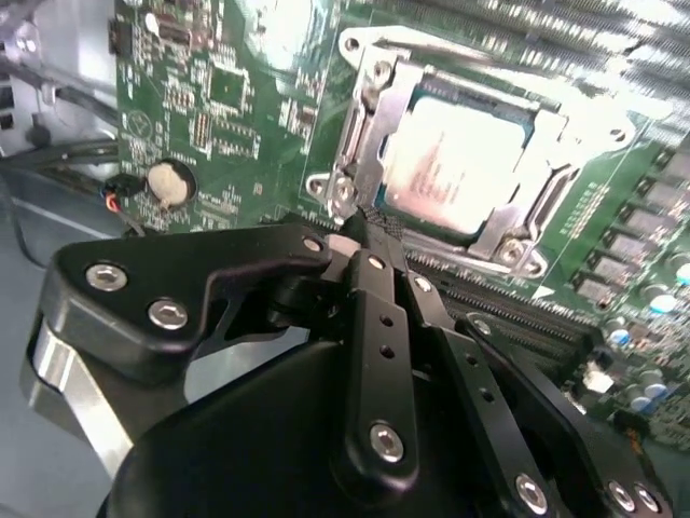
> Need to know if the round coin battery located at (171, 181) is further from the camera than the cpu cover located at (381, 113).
Yes
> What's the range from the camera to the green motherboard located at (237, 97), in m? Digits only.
0.170
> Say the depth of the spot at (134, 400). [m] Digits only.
0.065
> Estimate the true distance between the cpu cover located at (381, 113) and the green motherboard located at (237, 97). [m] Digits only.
0.060
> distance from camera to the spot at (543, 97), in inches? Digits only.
5.5
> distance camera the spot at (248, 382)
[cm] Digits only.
7.1
